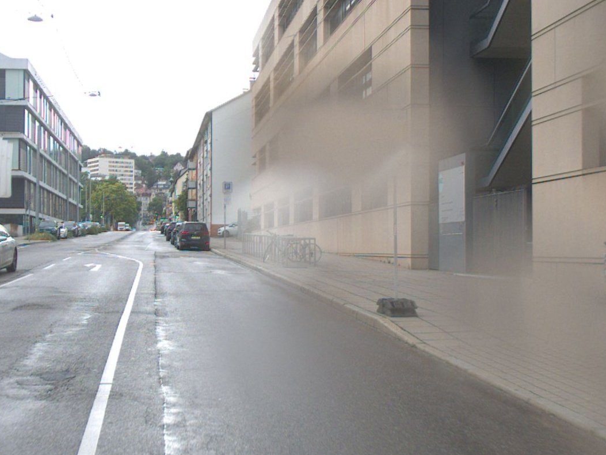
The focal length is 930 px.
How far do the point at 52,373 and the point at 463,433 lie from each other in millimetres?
4415

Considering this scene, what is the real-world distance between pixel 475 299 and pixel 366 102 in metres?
20.6

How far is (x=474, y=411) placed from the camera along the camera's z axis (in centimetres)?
794

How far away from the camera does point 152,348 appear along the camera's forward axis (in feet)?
36.4

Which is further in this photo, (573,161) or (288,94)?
(288,94)

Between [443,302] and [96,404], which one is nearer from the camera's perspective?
[96,404]

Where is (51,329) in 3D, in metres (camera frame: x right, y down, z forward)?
(-3.58, 1.39, 13.06)

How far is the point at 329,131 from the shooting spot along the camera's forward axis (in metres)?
43.9

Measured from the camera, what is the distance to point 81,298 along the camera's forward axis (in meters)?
18.4

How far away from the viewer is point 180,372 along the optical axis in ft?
31.1

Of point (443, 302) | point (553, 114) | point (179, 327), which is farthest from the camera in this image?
point (553, 114)

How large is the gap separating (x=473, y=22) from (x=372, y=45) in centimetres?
447

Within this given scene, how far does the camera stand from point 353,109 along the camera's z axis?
38.7 m

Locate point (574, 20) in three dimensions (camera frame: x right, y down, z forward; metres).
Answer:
(5.33, -3.90, 18.69)

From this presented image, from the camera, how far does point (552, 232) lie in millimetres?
19593

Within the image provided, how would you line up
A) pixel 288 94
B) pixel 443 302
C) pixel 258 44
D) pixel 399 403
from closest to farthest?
pixel 399 403 → pixel 443 302 → pixel 288 94 → pixel 258 44

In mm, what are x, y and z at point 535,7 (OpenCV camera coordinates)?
(5028, -4547, 20462)

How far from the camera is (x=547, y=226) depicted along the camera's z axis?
65.3 feet

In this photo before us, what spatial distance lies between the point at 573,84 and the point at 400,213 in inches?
518

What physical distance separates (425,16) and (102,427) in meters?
25.2

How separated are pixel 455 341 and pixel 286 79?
5158cm

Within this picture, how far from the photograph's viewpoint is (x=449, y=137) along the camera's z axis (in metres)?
32.4

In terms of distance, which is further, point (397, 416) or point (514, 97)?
point (514, 97)
